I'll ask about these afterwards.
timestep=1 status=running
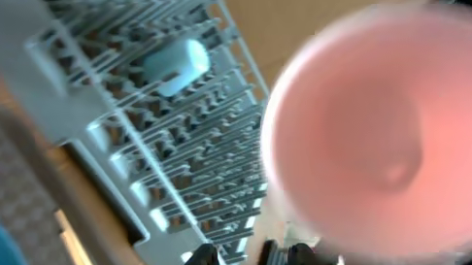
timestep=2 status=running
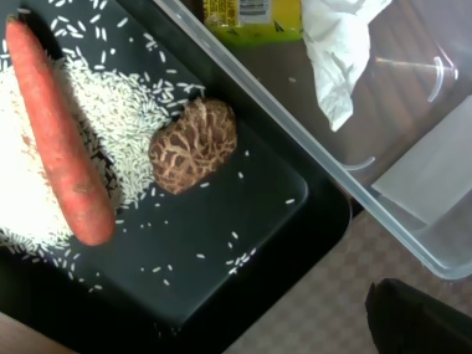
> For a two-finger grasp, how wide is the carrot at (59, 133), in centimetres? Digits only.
2.4
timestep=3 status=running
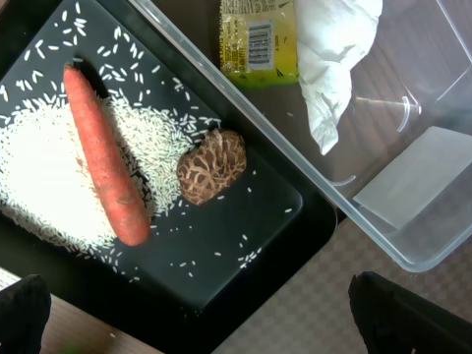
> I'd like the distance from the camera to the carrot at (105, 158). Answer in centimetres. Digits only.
22.1
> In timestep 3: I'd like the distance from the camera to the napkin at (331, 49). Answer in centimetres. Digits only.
22.6
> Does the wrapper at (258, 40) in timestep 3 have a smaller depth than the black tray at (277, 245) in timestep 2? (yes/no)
Yes.
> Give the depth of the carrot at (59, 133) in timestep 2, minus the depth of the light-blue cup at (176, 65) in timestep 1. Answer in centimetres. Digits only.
-26.4
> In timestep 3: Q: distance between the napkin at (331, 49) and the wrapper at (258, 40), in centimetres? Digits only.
5.8
